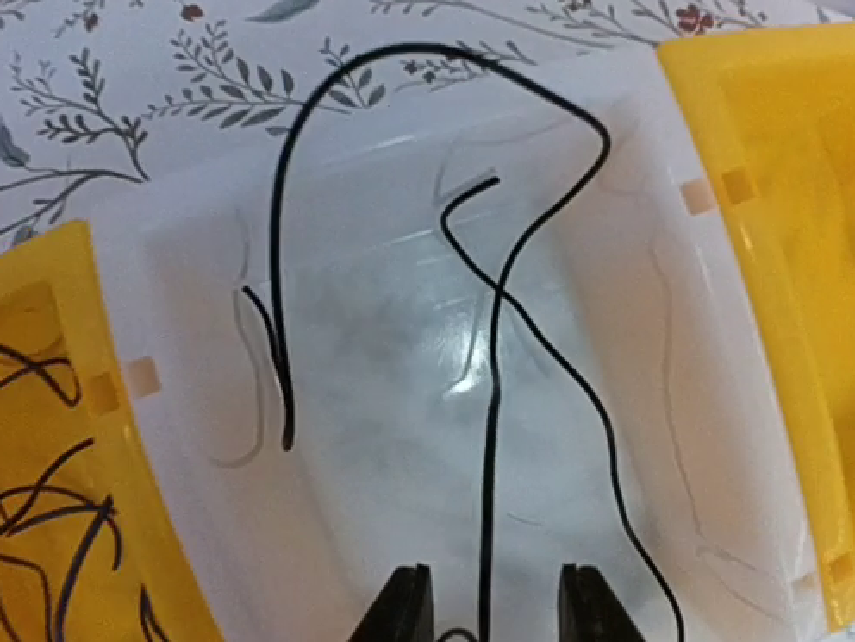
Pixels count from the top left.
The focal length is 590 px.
To line up with the gripper, the yellow plastic open-topped bin near (850, 144) must be moved to the left in this image.
The translucent white bin near (295, 537) lies, in relation to the yellow plastic open-topped bin near (850, 144), on the left side of it in the image.
Sliding the translucent white bin near (295, 537) over to the yellow plastic open-topped bin near (850, 144) would move it in the image in this vertical direction: up.
